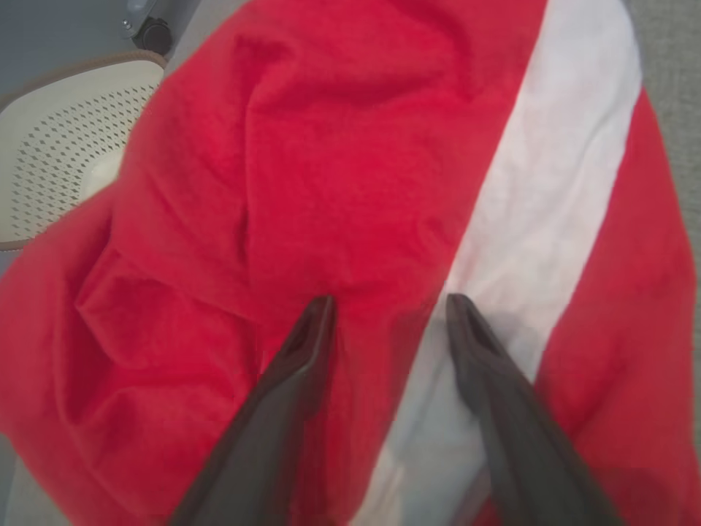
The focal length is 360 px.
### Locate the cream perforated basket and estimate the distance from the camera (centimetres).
(39, 160), 58.9cm

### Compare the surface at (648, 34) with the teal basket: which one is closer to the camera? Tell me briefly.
I can't spot any teal basket.

